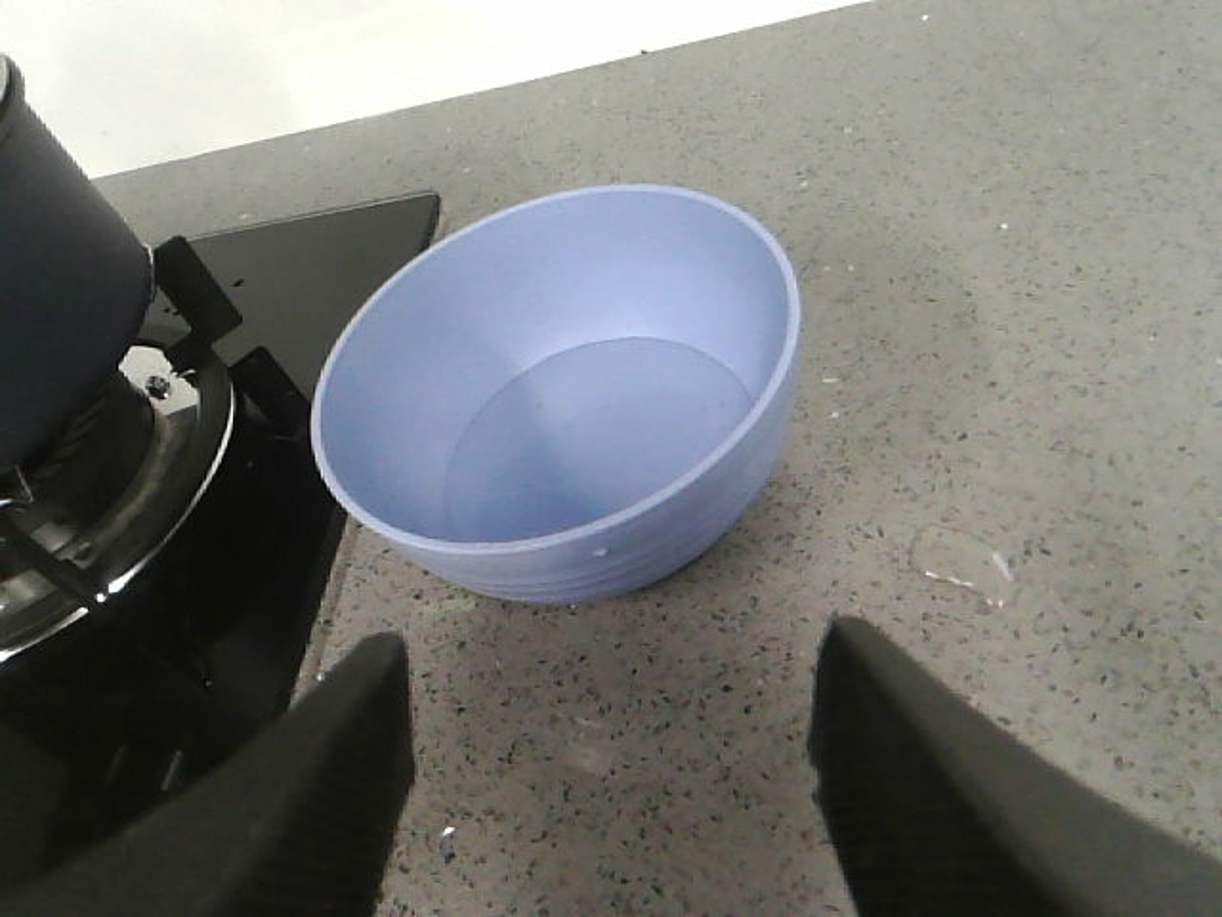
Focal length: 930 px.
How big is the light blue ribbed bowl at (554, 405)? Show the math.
Real size ≈ 14.3 cm
Edges: (316, 394), (793, 394)
Size in pixels = 793 - 316 = 477 px
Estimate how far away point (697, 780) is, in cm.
25.4
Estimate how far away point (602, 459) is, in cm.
32.4
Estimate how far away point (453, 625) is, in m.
0.309
